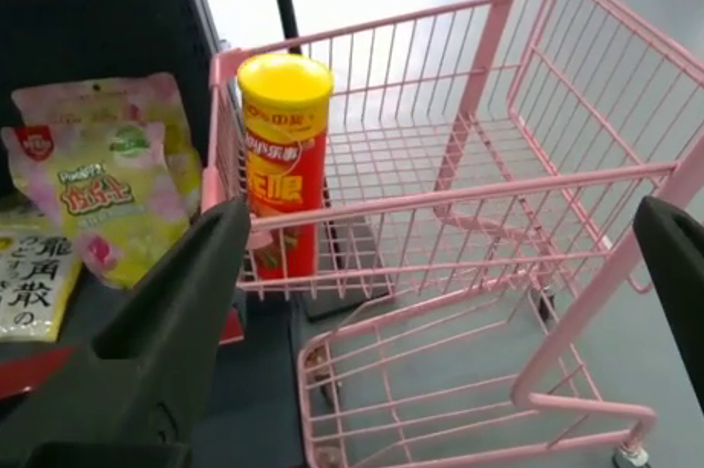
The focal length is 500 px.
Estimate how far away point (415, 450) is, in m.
0.94
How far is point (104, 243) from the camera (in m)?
0.57
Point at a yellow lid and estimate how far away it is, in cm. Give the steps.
Pixel: (285, 78)
Opposite edges: (239, 81), (332, 81)
Apparent size = 332 - 239 = 93 px
Physical size ≈ 6.5 cm
Distance = focal length · physical size / apparent size = 500 · 6.5 / 93 = 34.9 cm
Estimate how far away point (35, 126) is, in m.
0.52
